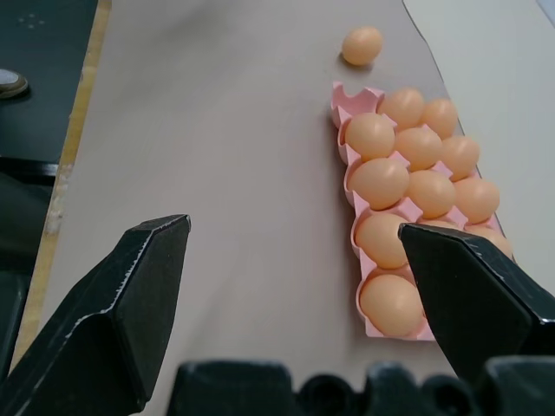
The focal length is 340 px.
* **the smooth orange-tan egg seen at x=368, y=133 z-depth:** 29 cm.
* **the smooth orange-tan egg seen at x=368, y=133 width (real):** 4 cm.
